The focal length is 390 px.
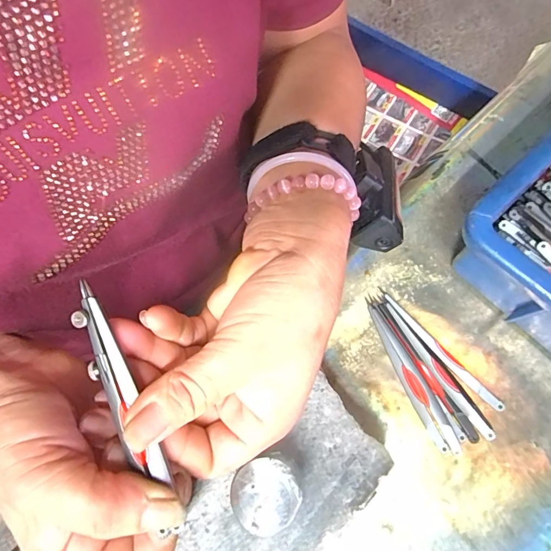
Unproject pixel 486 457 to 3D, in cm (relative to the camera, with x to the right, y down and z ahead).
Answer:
(13.3, 11.5, 24.6)

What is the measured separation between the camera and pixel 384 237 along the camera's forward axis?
0.251m

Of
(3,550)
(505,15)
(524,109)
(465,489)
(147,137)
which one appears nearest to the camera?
(147,137)

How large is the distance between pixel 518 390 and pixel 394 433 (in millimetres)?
89

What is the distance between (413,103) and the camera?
669mm

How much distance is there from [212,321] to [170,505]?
0.084 metres

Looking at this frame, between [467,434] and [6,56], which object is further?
[467,434]

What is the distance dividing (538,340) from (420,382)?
92 mm

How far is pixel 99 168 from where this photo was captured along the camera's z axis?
0.194 metres

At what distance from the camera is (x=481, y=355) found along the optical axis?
0.876 feet

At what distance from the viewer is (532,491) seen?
0.785 feet

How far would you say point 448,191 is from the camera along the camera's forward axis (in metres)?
0.306

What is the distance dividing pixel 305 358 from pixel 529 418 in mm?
183

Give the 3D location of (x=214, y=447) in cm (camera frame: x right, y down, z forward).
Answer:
(-2.7, 7.8, 17.6)

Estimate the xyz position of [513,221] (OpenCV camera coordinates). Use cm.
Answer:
(15.5, -3.5, 25.3)

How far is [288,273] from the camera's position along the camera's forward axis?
0.563 ft

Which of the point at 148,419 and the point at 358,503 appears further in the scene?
the point at 358,503

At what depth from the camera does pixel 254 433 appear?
17.3cm

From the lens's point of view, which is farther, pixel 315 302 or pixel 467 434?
pixel 467 434

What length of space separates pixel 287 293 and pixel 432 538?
0.616 feet

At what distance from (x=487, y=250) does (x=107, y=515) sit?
0.717ft

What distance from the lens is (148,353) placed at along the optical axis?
17.3cm

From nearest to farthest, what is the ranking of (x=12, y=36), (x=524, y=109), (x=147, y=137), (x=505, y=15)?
(x=12, y=36), (x=147, y=137), (x=524, y=109), (x=505, y=15)
